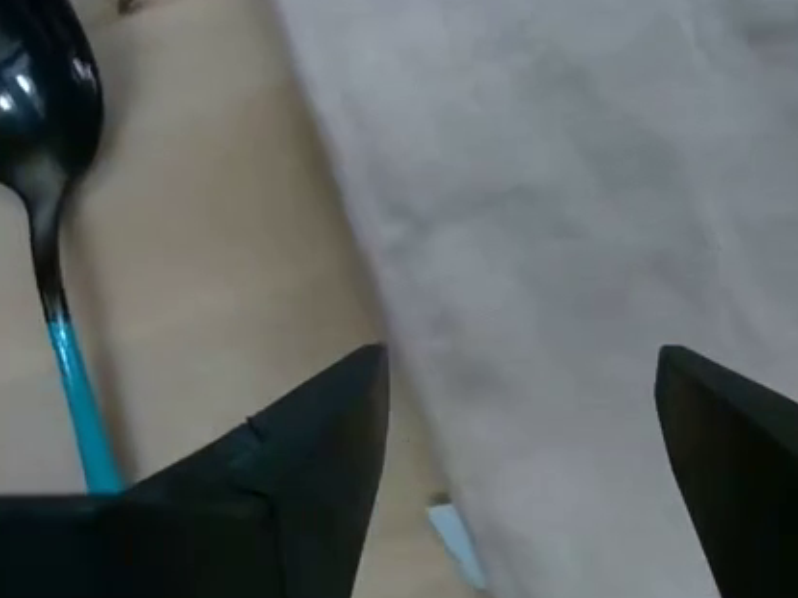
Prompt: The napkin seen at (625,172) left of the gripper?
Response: no

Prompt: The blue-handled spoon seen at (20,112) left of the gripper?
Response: yes

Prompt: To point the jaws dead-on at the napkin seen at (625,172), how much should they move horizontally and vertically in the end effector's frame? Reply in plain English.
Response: The alignment correction needed for the napkin seen at (625,172) in the gripper's frame is 25 millimeters right and 28 millimeters up.

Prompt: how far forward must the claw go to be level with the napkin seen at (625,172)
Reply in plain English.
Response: Along the gripper's pointing direction, the napkin seen at (625,172) lies ahead of the fingertips by 47 millimeters.

